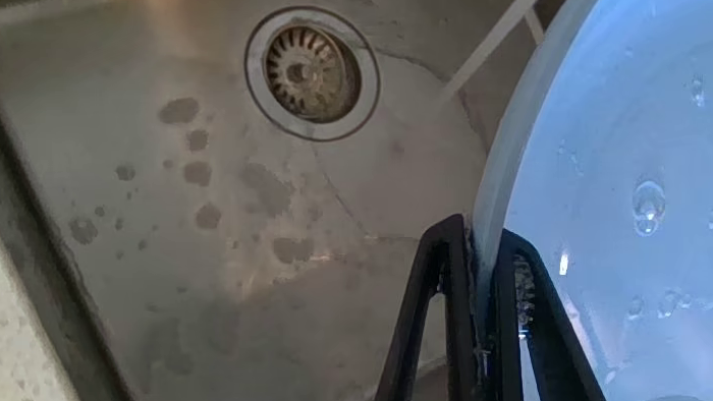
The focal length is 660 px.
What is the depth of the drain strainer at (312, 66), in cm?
58.4
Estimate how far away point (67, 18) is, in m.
0.488
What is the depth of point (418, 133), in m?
0.591
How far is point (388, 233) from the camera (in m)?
0.567
